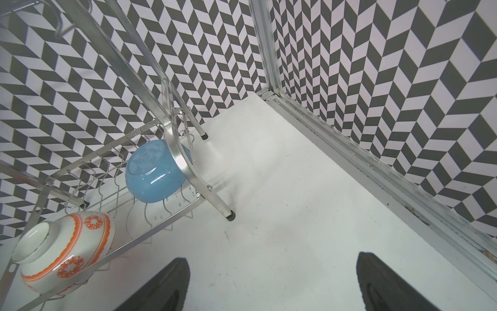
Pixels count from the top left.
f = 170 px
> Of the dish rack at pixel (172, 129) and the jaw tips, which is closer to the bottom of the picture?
the jaw tips
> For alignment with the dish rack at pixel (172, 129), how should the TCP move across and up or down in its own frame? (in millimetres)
112mm left / 28mm up
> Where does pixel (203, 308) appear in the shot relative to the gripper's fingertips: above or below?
below
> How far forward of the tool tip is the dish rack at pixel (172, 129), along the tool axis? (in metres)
approx. 0.143m
